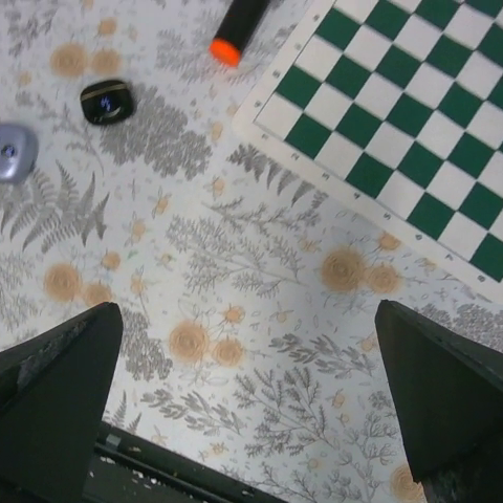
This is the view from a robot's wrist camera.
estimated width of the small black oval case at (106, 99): 5 centimetres
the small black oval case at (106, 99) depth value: 46 centimetres
